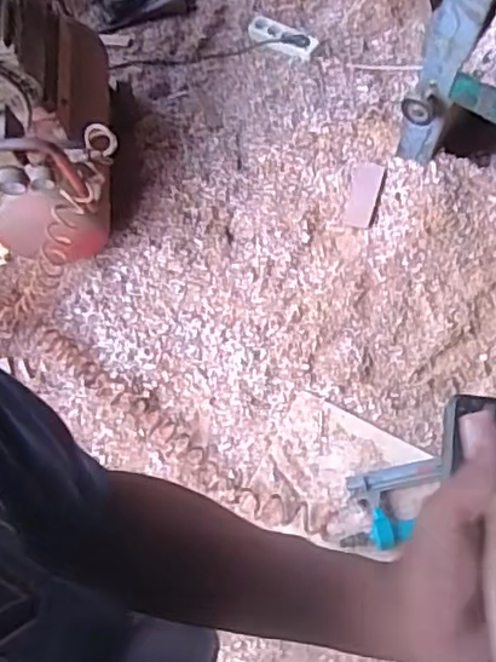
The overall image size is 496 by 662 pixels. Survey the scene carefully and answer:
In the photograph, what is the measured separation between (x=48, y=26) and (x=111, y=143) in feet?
1.193

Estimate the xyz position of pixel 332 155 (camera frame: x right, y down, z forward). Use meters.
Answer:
(0.198, -0.412, 1.656)

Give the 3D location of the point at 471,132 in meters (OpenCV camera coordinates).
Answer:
(0.516, -0.458, 1.619)

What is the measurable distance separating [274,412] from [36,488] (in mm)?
1113

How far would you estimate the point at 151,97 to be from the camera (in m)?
1.928

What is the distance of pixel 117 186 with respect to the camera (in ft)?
5.777

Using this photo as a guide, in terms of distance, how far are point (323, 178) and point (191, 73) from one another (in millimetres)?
574

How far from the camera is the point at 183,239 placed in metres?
1.621

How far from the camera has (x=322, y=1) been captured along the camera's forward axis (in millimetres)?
2043

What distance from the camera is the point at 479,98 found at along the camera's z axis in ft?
3.469

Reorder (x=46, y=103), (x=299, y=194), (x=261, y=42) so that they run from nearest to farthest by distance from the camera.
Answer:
(x=46, y=103), (x=299, y=194), (x=261, y=42)

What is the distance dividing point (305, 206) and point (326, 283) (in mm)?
208

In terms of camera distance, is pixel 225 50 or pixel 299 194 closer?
pixel 299 194

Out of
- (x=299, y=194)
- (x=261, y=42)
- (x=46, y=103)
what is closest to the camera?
(x=46, y=103)

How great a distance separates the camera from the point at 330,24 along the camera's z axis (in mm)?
2014

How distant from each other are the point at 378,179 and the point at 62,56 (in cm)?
74.5

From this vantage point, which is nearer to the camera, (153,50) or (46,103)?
(46,103)

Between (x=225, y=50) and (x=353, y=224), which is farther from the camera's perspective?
(x=225, y=50)

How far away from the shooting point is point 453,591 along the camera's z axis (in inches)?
13.51

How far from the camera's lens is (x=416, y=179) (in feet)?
4.872

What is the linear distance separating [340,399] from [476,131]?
0.716m

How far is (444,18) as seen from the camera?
1.206m

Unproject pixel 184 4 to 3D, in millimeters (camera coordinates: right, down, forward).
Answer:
(-185, -959, 2087)
